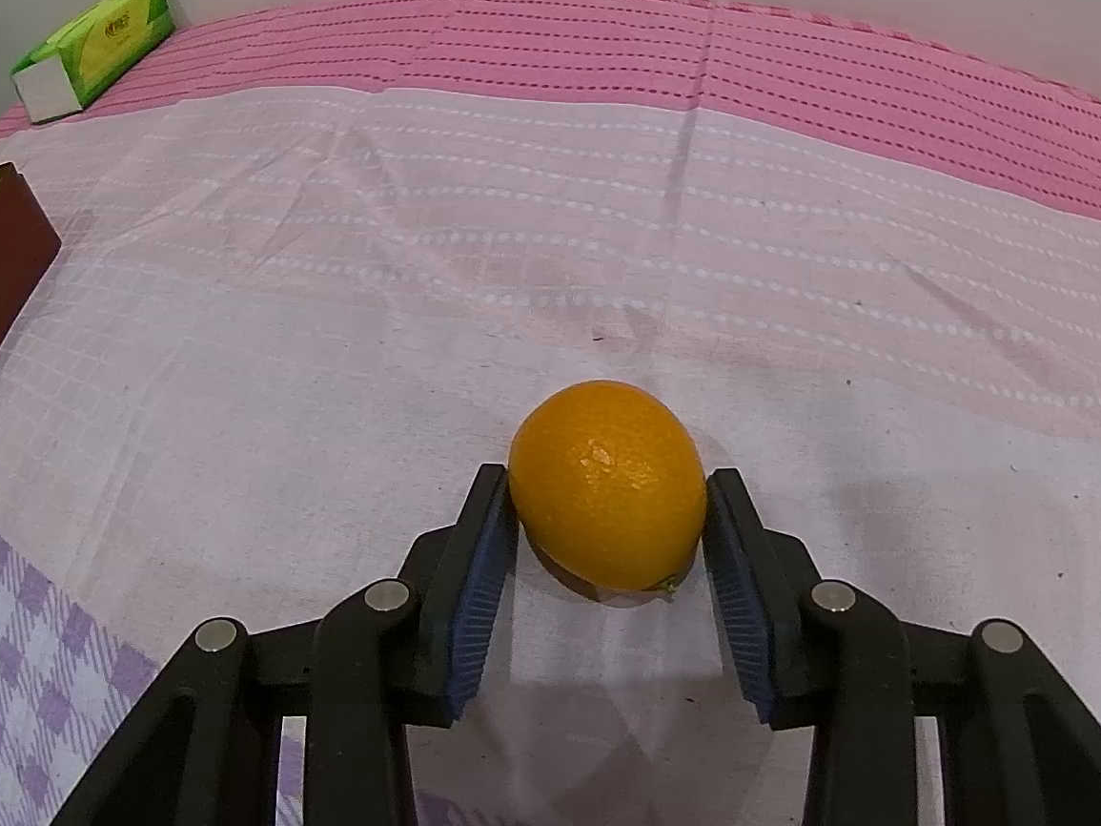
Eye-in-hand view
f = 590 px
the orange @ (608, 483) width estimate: 0.036 m
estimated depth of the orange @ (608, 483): 0.099 m
